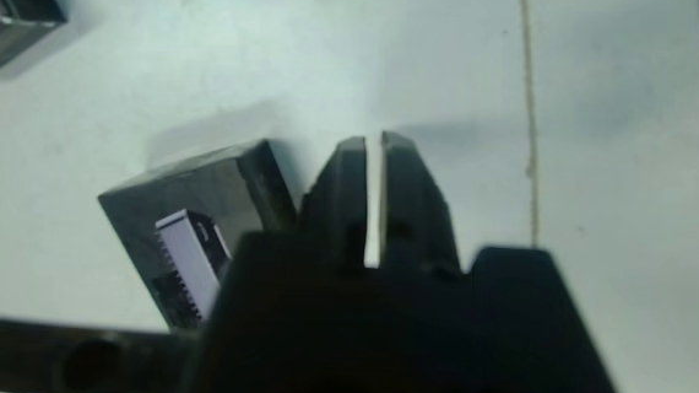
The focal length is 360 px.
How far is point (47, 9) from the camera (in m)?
0.12
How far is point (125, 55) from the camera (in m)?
0.13
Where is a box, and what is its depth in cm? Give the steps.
Pixel: (180, 216)
Edges: (135, 266), (288, 194)
Apparent size = √((288 − 135)² + (266 − 194)²) = 169 px
Physical size ≈ 5.9 cm
Distance = focal length × physical size ÷ apparent size = 360 × 5.9 ÷ 169 = 12.6 cm
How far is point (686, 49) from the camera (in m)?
0.12
